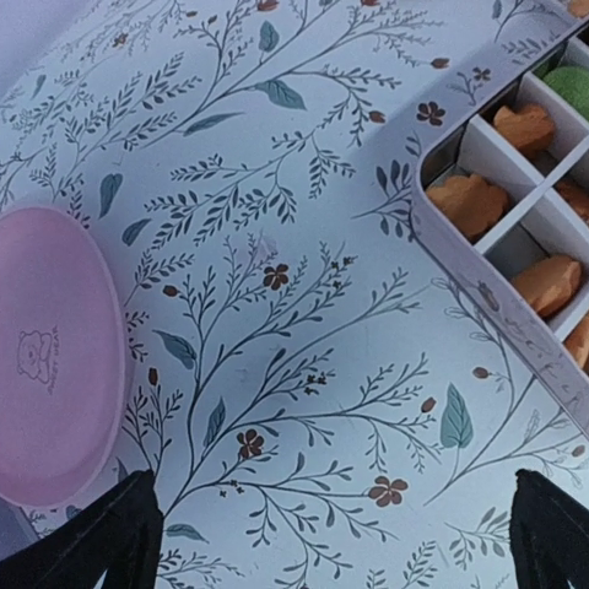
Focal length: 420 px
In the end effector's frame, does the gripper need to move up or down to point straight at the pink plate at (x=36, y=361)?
down
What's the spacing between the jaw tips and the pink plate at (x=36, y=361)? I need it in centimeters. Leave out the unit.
24.3
